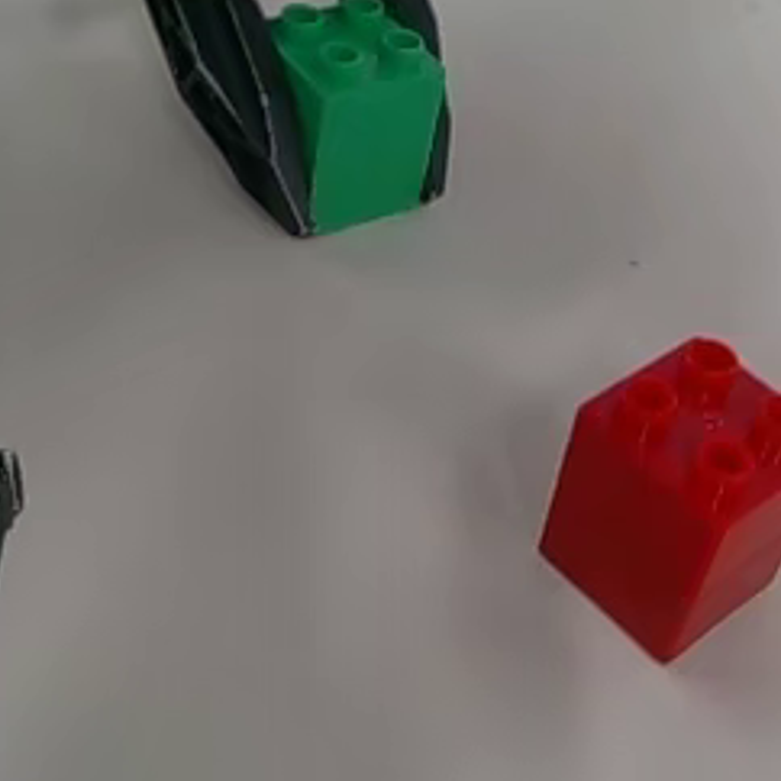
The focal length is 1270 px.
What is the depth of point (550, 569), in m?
0.23
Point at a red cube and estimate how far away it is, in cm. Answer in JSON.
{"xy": [689, 485], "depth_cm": 19.8}
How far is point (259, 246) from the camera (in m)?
0.29
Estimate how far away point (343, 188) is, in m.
0.28
